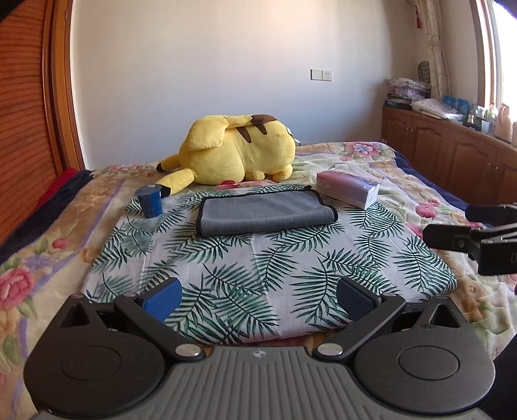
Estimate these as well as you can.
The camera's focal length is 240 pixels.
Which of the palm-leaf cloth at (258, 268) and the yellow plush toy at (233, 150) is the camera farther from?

the yellow plush toy

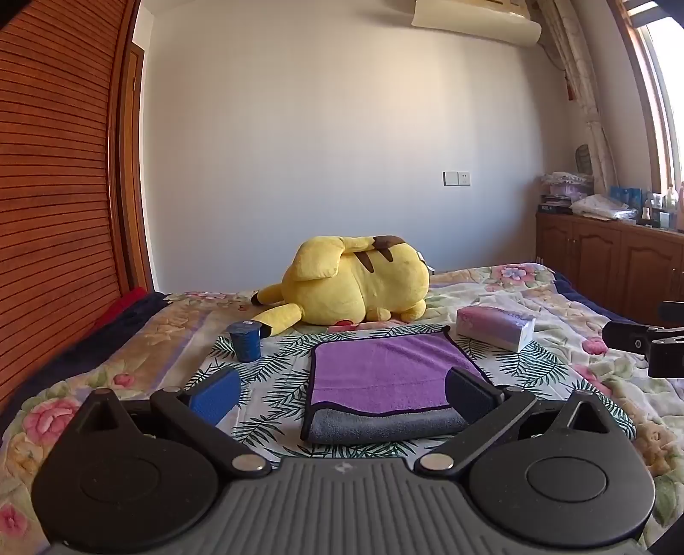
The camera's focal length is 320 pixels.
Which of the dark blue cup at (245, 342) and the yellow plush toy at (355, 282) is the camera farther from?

the yellow plush toy

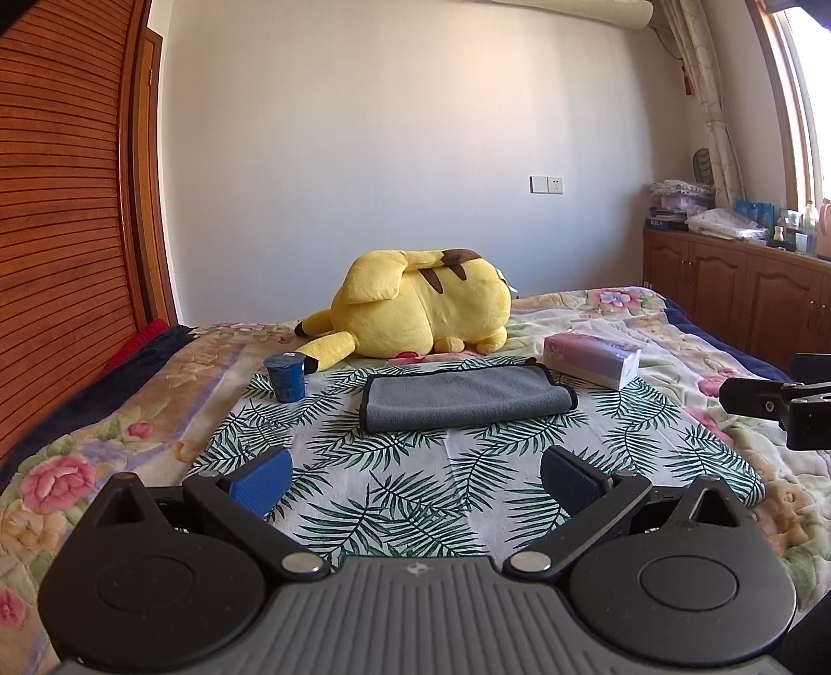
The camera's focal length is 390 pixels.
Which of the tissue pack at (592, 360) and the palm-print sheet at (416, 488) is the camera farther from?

the tissue pack

